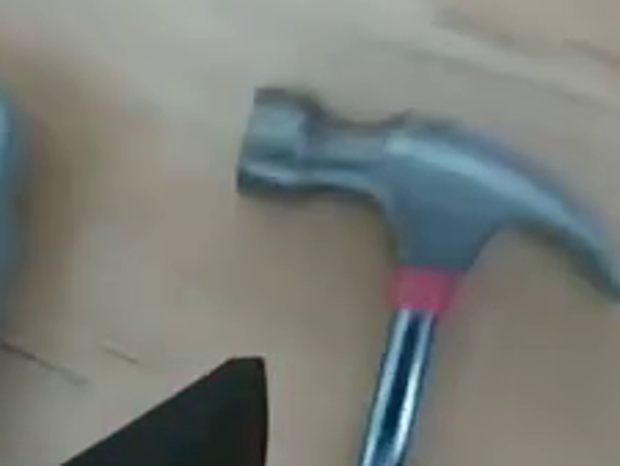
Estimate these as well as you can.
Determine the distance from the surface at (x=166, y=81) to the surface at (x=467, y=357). 0.077 meters
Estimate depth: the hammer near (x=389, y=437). 0.165 meters
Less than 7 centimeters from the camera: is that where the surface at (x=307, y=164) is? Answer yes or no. No
